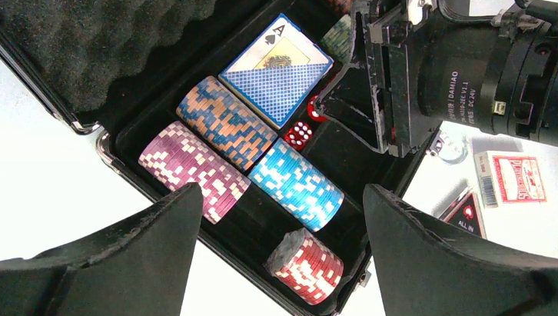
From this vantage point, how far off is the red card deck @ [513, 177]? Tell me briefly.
Close to 37.2 cm.

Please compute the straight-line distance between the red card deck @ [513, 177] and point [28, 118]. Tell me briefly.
The distance is about 47.0 cm.

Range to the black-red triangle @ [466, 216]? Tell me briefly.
I'd say 34.7 cm.

